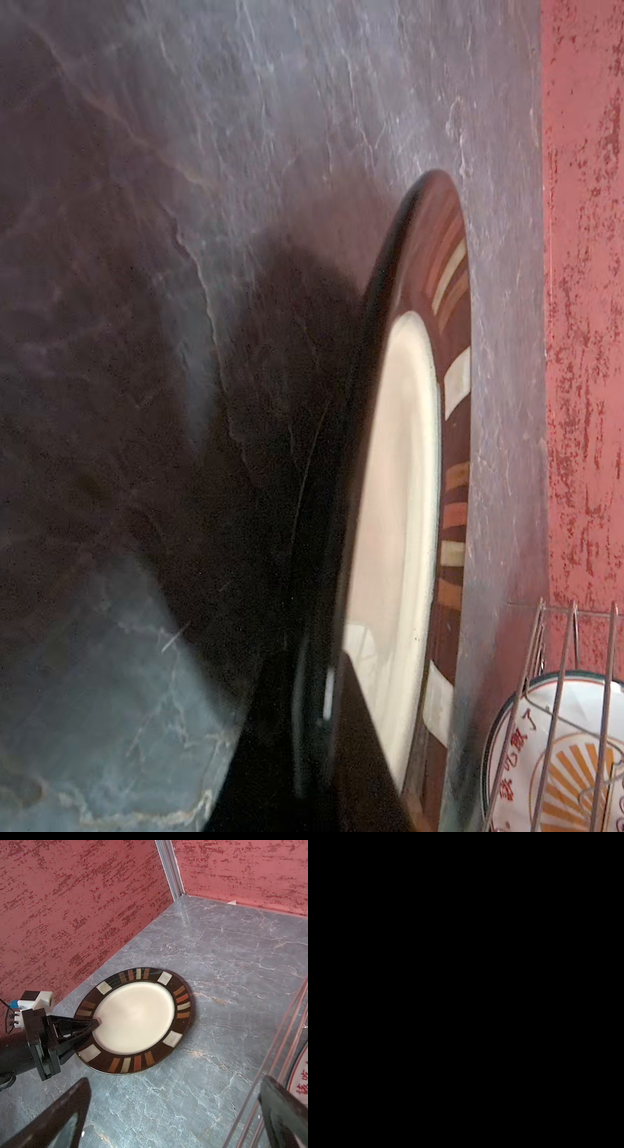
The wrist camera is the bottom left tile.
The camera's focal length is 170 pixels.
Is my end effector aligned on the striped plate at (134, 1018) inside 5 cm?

No.

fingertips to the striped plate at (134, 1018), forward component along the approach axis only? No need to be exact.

22 cm.

